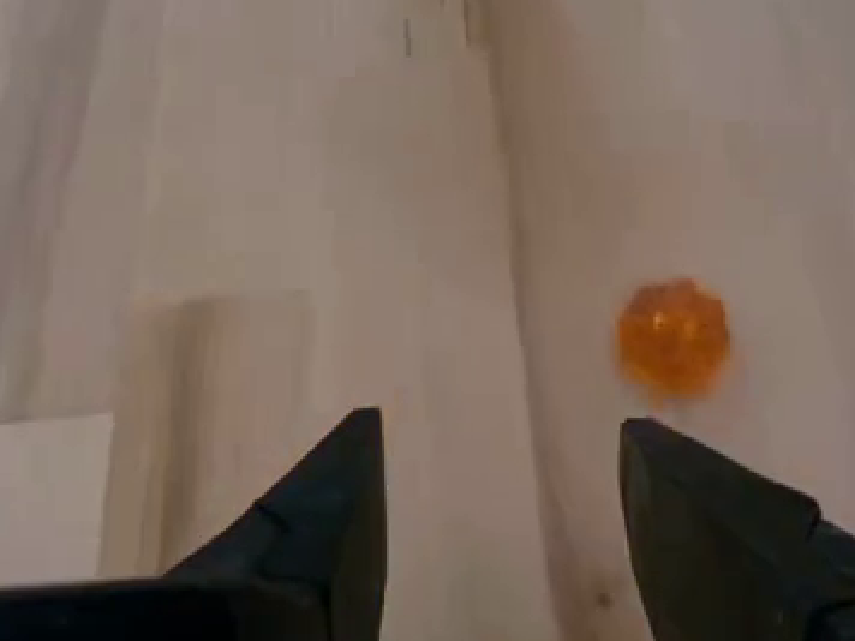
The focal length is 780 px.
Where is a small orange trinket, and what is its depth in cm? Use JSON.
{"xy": [671, 327], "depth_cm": 16.0}
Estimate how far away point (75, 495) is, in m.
0.167
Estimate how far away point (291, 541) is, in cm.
6.7
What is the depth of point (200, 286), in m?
0.186
